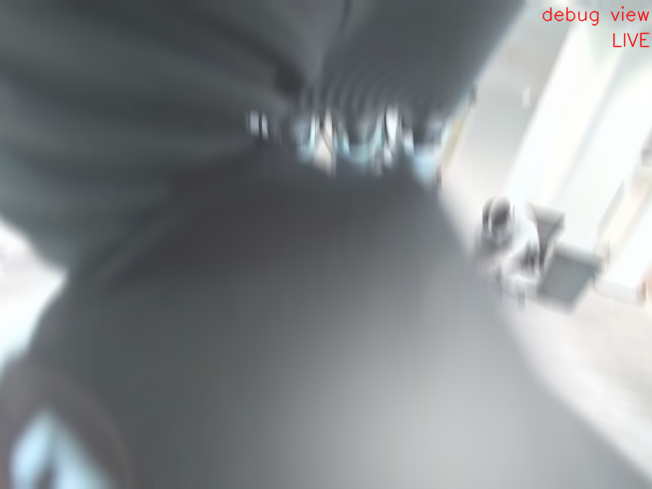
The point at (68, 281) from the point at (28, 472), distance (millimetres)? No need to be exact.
38 mm.
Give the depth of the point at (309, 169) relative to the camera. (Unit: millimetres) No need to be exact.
79 mm.
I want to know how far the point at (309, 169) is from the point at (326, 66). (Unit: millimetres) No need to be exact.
22 mm.
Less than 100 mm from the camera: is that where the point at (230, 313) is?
Yes.
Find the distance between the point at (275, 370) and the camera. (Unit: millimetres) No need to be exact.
61 mm.
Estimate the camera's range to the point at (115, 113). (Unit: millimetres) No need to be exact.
54 mm.
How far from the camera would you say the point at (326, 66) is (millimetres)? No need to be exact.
64 mm.
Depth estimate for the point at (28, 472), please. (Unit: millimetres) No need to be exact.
62 mm.
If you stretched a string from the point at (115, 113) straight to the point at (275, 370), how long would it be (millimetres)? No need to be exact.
53 mm.
